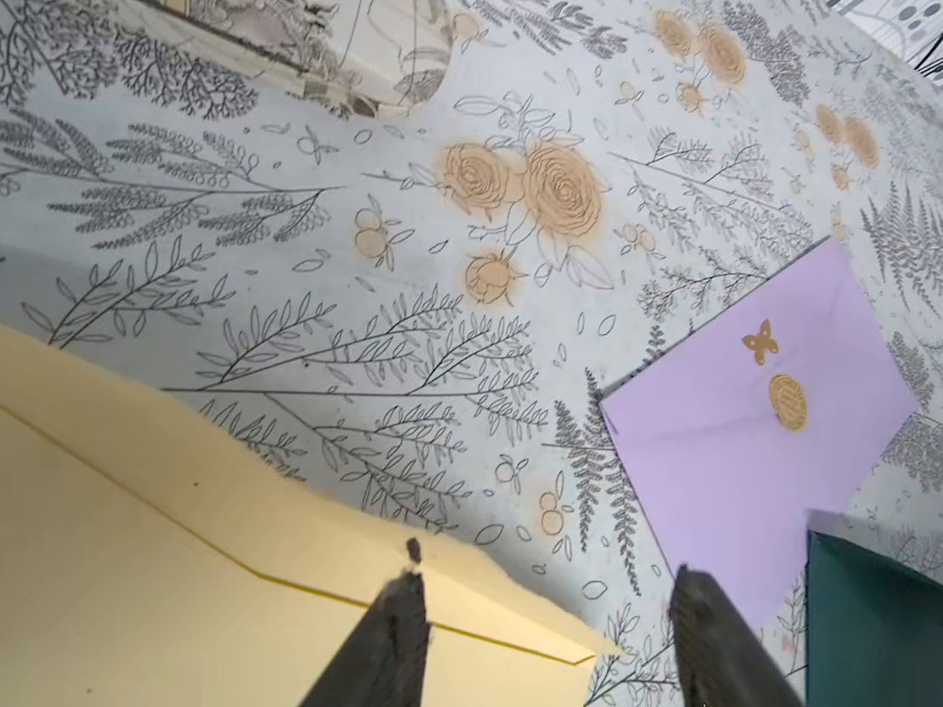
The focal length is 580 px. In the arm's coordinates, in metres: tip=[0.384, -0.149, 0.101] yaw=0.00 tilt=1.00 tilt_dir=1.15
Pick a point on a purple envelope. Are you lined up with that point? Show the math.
Purple envelope: pixel (749, 449)
Spot straight below the gripper: (371, 575)
Gap right in the picture ≈ 0.166 m
Gap up in the picture ≈ 0.043 m
Picture right, in the arm's axes = (cos(yaw), sin(yaw)) = (cos(0.00), sin(0.00)) = (1.000, 0.000)
Picture up, in the arm's axes = (-sin(yaw), cos(yaw)) = (0.000, 1.000)
Move = gap right × picture right + gap up × picture up = 0.166 × (1.000, 0.000) + 0.043 × (0.000, 1.000) = (0.166, 0.043) m
New position = tip + move = (0.384, -0.149) + (0.166, 0.043) = (0.550, -0.106) m
Distance to move = √(0.166² + 0.043²) = 0.171 m
Lined up (within 0.02 m)? 0.171 ≥ 0.02, so no
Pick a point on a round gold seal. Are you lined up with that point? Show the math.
Round gold seal: pixel (789, 403)
Spot straight below the gripper: (371, 575)
Gap right in the picture ≈ 0.203 m
Gap up in the picture ≈ 0.066 m
Picture right, in the arm's axes = (cos(yaw), sin(yaw)) = (cos(0.00), sin(0.00)) = (1.000, 0.000)
Picture up, in the arm's axes = (-sin(yaw), cos(yaw)) = (0.000, 1.000)
Move = gap right × picture right + gap up × picture up = 0.203 × (1.000, 0.000) + 0.066 × (0.000, 1.000) = (0.203, 0.066) m
New position = tip + move = (0.384, -0.149) + (0.203, 0.066) = (0.587, -0.083) m
Distance to move = √(0.203² + 0.066²) = 0.213 m
Lined up (within 0.02 m)? 0.213 ≥ 0.02, so no
